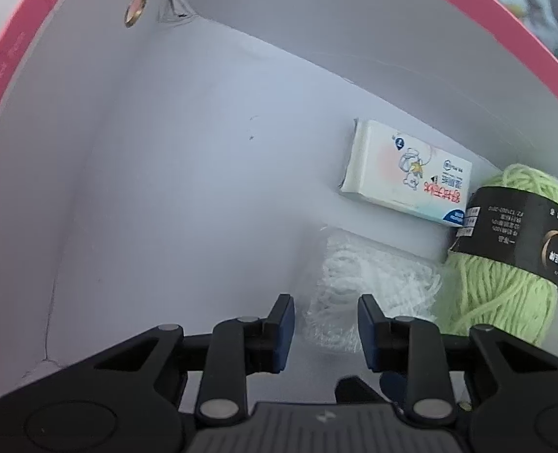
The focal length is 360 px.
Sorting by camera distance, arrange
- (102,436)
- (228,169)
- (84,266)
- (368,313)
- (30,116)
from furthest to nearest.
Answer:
(228,169) > (84,266) > (368,313) > (30,116) > (102,436)

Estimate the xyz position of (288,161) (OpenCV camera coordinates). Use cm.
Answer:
(0.5, -3.4, 19.4)

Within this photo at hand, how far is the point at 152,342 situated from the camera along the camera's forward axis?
0.088 meters

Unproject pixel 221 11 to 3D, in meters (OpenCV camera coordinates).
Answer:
(-0.035, -0.118, 0.176)

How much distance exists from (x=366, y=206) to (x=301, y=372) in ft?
0.325

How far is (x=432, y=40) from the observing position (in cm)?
15.3

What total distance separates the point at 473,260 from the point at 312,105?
124 millimetres

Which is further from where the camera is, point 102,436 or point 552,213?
point 552,213

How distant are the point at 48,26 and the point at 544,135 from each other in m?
0.257

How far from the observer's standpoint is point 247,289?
0.184 meters

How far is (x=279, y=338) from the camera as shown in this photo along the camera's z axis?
0.107 meters

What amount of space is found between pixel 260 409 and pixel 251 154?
14.5 cm

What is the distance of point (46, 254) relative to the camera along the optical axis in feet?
0.450

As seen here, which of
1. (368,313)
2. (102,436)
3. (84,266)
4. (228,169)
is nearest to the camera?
(102,436)

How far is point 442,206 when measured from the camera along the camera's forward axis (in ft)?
0.647

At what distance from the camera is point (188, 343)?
96 millimetres

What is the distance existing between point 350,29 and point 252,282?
0.460ft

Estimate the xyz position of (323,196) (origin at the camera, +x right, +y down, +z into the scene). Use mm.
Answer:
(24, -16, 197)

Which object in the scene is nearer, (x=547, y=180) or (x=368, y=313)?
(x=368, y=313)

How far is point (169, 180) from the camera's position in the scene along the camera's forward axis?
0.175 meters

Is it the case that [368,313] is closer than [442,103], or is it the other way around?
[368,313]

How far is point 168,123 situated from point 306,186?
80 millimetres

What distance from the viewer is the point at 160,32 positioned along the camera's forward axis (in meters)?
0.173
